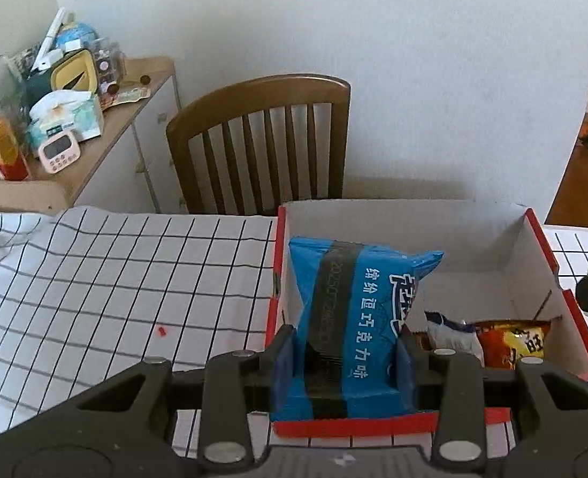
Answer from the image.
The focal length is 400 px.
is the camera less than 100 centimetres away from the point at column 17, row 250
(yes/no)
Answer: yes
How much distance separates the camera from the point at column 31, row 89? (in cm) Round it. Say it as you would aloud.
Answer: seventy centimetres
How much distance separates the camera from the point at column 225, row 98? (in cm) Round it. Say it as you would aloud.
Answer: eighty-five centimetres
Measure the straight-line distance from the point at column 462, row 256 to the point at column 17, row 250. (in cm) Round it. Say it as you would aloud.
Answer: sixty-three centimetres
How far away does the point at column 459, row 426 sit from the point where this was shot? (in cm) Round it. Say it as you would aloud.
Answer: six centimetres
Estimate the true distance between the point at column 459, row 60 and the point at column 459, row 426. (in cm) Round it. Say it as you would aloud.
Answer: one hundred twelve centimetres
